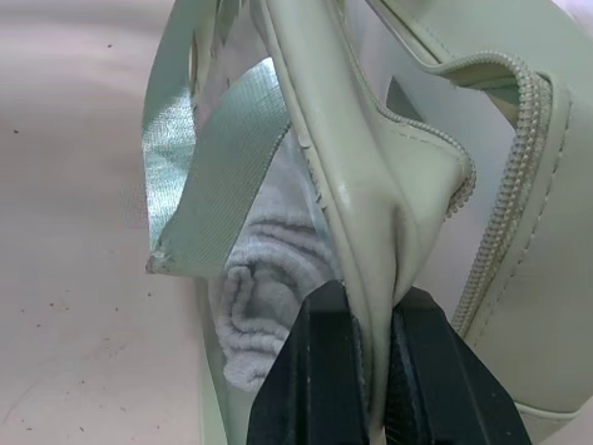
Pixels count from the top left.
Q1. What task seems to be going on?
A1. Handling an unzipped bag

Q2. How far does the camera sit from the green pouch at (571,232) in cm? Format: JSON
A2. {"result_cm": 9.4}

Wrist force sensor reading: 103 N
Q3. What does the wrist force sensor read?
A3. 103 N

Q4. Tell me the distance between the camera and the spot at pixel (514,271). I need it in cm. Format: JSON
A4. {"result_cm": 9.6}

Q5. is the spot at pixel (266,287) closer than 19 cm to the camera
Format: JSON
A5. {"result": true}

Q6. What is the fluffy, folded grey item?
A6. A rolled or folded cloth, like a towel

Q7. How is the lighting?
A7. The scene is brightly lit, with a washed-out area near the top right.

